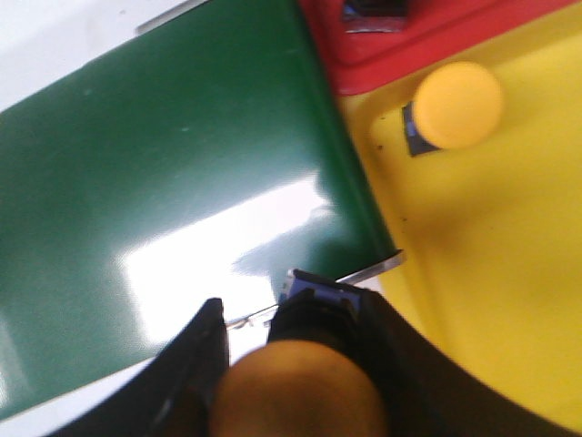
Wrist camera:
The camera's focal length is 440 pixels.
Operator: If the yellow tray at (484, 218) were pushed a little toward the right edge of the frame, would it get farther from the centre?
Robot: yes
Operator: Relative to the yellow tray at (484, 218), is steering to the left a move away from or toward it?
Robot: away from
